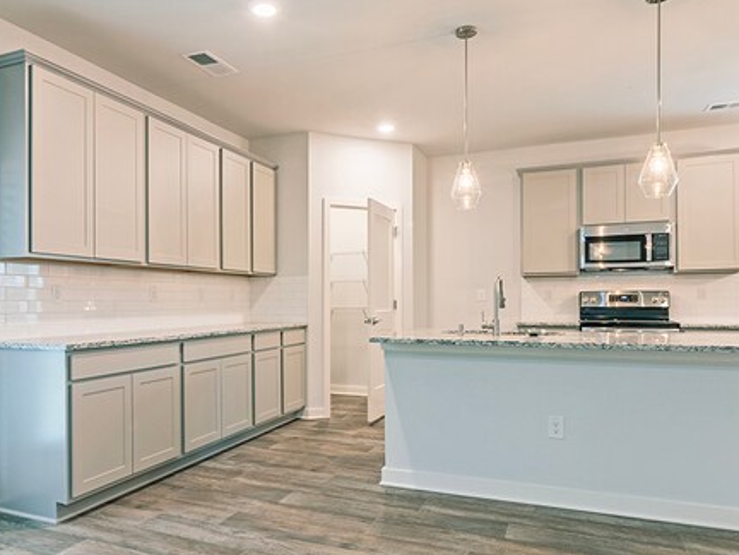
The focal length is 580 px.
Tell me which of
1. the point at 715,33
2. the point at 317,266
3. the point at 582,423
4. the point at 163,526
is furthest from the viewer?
the point at 317,266

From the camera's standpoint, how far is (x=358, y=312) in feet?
23.4

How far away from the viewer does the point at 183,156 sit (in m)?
4.29

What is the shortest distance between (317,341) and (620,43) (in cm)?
334

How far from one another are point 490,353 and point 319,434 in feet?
6.62

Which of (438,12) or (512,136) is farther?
(512,136)

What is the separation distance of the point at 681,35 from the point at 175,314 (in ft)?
13.0

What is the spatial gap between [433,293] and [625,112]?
2.56 metres

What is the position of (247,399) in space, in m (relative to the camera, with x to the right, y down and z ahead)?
(-0.97, 0.97, 4.46)

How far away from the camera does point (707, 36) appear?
3.93 meters

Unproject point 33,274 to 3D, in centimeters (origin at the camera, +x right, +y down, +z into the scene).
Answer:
(-201, -2, 327)

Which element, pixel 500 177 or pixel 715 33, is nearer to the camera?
pixel 715 33

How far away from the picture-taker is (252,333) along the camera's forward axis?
4.56 m

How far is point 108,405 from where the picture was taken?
3039 millimetres

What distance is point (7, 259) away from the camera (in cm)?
303

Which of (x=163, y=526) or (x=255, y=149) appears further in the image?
(x=255, y=149)

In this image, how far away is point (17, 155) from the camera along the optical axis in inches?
116

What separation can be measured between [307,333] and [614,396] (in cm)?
296

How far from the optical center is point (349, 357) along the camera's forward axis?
7.17 metres

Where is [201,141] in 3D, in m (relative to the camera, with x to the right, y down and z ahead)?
(-1.34, -1.07, 4.51)

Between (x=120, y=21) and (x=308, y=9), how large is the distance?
1.10 m

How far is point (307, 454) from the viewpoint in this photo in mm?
4211

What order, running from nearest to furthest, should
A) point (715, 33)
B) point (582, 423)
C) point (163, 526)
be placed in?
point (163, 526)
point (582, 423)
point (715, 33)
